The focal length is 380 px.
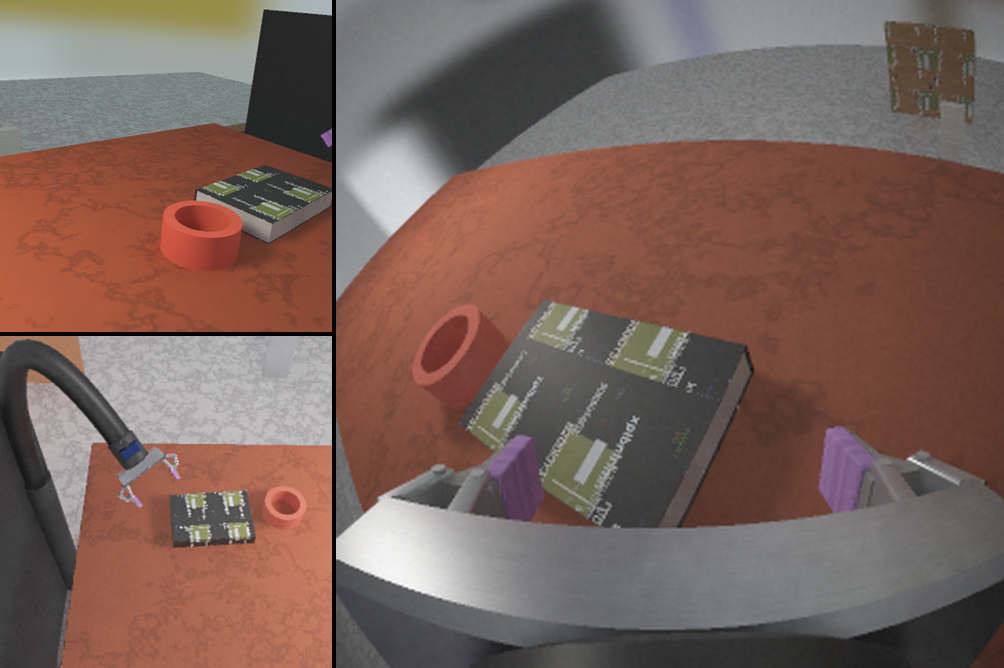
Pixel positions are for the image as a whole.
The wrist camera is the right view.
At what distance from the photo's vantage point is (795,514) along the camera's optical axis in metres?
0.197

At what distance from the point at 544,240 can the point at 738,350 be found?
14.70 inches

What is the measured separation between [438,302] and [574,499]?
46.8 centimetres

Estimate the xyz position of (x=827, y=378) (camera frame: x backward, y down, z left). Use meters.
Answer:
(-0.243, 0.031, -0.109)

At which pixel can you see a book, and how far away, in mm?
[614,409], 246 mm

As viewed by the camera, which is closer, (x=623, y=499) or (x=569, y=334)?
(x=623, y=499)

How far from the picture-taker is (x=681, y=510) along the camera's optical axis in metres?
0.214

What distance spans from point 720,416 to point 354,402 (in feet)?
1.998

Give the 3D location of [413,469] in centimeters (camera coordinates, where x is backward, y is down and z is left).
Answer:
(-32.4, 14.7, 28.1)

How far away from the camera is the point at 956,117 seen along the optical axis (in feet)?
3.638

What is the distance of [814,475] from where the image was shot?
8.15 inches

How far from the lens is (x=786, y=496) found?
0.205 metres

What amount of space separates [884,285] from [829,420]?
129 mm

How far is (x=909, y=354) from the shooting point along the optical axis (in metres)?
0.228

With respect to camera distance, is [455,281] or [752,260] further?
[455,281]

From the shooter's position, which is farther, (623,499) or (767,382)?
(767,382)

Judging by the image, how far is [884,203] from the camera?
1.075ft

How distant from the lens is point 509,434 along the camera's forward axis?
0.264 metres
